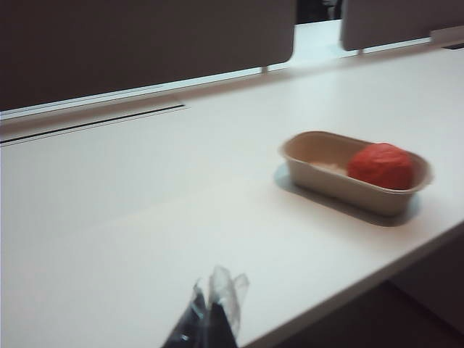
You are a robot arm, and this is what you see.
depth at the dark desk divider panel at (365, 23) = 43.2 inches.
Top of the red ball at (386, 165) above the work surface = 3.0 inches.
